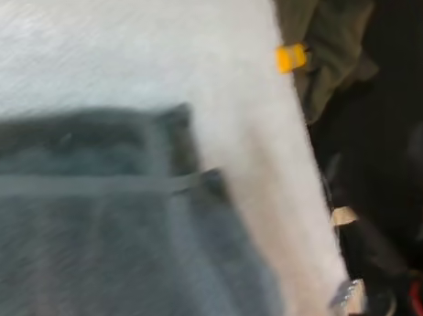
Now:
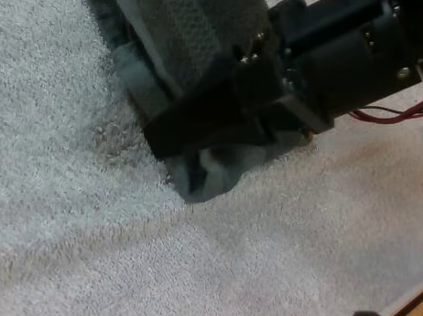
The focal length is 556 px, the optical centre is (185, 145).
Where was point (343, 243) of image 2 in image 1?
out of view
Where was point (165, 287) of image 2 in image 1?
out of view
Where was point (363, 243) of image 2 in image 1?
out of view
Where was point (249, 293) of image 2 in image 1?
out of view
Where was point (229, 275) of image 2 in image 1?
out of view
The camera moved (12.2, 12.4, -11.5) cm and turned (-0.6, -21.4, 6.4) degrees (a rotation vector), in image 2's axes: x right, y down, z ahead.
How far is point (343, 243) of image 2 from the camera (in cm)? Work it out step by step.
Match in image 1: out of view, so can't triangulate
Depth by eye ≈ 47.1 cm
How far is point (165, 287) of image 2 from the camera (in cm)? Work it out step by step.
Match in image 1: out of view, so can't triangulate
Depth by eye ≈ 35.3 cm
